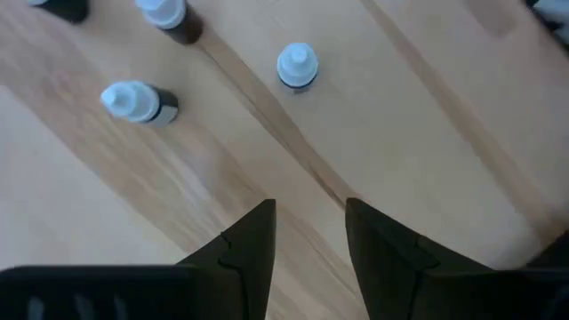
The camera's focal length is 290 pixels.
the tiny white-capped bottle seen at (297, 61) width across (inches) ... 0.7
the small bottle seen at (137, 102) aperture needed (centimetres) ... 1.8
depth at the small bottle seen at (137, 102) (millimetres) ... 123
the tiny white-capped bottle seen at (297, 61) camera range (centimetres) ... 12.5
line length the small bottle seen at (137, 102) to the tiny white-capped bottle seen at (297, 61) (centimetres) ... 7.1
